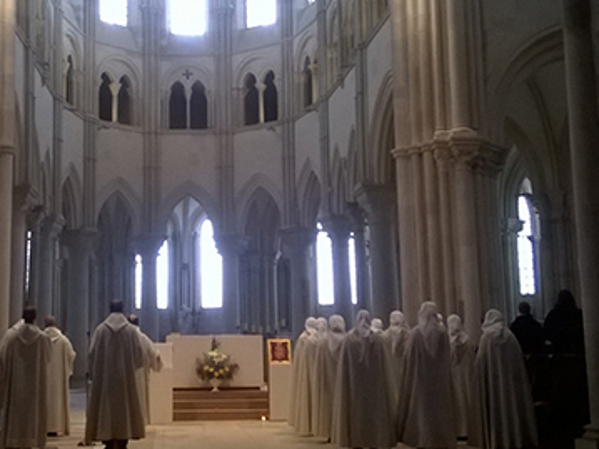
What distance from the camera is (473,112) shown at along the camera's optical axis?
19.8 metres

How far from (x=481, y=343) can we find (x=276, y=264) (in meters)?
24.4

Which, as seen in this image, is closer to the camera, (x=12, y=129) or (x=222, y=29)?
(x=12, y=129)

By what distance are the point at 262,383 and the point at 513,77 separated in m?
8.24

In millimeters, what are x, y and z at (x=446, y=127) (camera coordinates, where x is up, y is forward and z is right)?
(2000, 19775, 3020)

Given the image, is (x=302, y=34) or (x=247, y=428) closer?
(x=247, y=428)

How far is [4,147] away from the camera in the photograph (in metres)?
19.2

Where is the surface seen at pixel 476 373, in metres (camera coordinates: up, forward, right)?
(-1.99, 12.85, 2.36)

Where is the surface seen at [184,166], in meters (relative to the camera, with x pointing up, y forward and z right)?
(2.14, 34.36, -4.22)

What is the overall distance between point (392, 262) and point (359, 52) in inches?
224

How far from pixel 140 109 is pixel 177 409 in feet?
60.9

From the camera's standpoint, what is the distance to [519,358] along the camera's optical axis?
41.2ft

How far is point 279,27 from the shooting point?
33785 mm

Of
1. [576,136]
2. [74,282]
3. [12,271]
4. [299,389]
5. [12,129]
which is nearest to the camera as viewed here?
[576,136]

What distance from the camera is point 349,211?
27.7 m

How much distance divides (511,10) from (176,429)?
1130cm

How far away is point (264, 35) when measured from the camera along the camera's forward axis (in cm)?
3449

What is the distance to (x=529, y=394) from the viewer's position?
40.9 feet

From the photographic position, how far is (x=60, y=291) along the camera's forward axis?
3495cm

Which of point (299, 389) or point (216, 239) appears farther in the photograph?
point (216, 239)

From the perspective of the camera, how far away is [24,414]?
1187 centimetres

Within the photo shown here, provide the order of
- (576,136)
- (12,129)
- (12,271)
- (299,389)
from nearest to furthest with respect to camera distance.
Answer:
(576,136) < (299,389) < (12,129) < (12,271)

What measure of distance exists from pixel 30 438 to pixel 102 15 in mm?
24606
